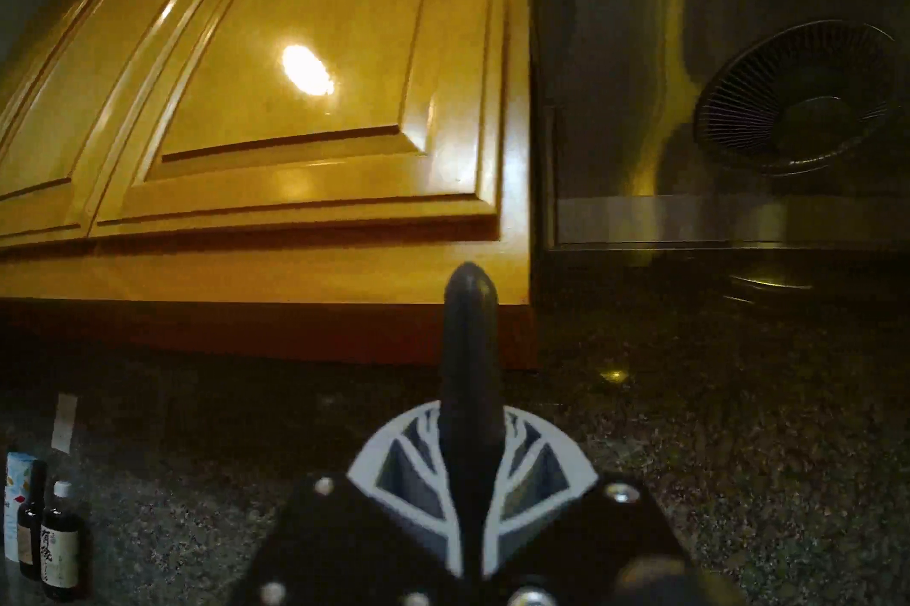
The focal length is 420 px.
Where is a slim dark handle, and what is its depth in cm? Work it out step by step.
Pixel: (472, 419)
Endpoints: (439, 421), (503, 421)
Size in the image = 503 - 439 = 64 px
Real size ≈ 1.6 cm
Depth = focal length · real size / size in the image = 420 · 1.6 / 64 = 10.5 cm
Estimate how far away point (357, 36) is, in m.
0.373
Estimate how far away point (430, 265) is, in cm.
30.1
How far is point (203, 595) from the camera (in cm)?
50.8
